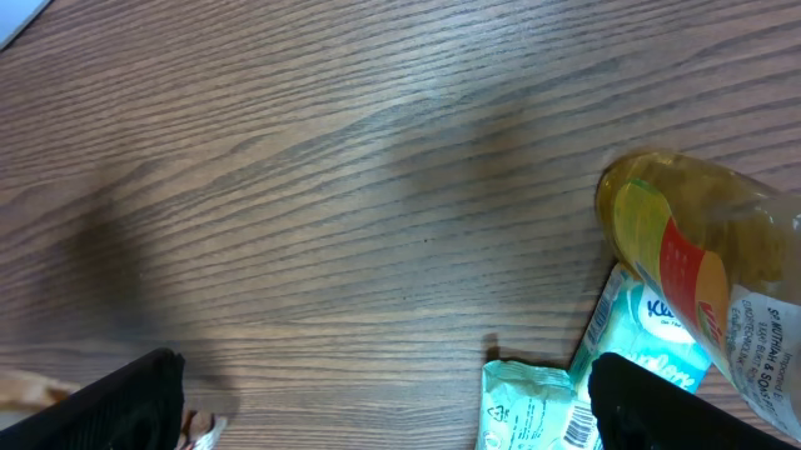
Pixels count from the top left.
Depth aside, aligning with the bottle needs a move of 89 mm to the right and 21 mm up.
Depth aside, aligning with the white printed label located at (764, 336) needs a move of 81 mm to the right and 12 mm up.
Judging by eye, the white printed label located at (764, 336) is 88 mm from the camera.
Along where the gripper points, the separation between its tips and the bottle is 35 mm.
